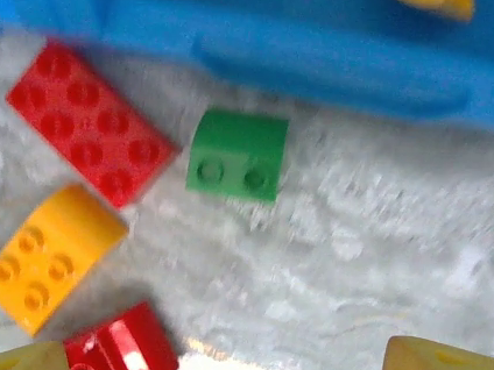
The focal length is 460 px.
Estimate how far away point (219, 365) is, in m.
0.192
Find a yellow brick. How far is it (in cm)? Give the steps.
Position in the image: (51, 257)
Endpoints: (21, 227), (80, 281)
Size in pixels = √((80 − 21)² + (281 − 227)²) = 80 px
Actual size ≈ 3.2 cm
Depth = focal length × actual size ÷ size in pixels = 460 × 3.2 ÷ 80 = 18.4 cm
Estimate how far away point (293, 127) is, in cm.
17.9
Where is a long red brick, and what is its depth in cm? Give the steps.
Position in the image: (92, 137)
Endpoints: (28, 68), (151, 181)
Size in pixels = √((151 − 28)² + (181 − 68)²) = 167 px
Actual size ≈ 6.4 cm
Depth = focal length × actual size ÷ size in pixels = 460 × 6.4 ÷ 167 = 17.6 cm
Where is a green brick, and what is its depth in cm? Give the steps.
Position in the image: (238, 155)
Endpoints: (192, 146), (282, 162)
Size in pixels = √((282 − 192)² + (162 − 146)²) = 91 px
Actual size ≈ 3.1 cm
Depth = focal length × actual size ÷ size in pixels = 460 × 3.1 ÷ 91 = 15.7 cm
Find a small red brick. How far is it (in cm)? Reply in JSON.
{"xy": [115, 358], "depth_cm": 17.5}
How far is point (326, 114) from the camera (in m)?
0.177
